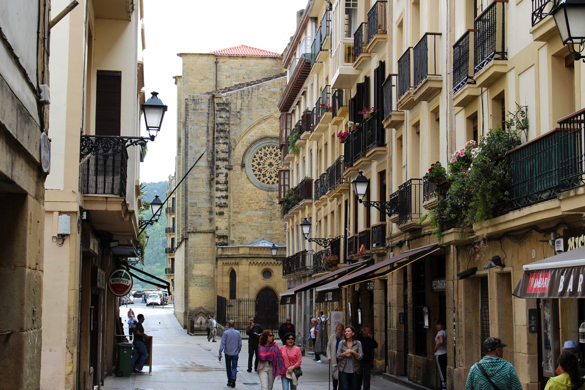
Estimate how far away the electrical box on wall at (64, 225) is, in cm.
1282.8
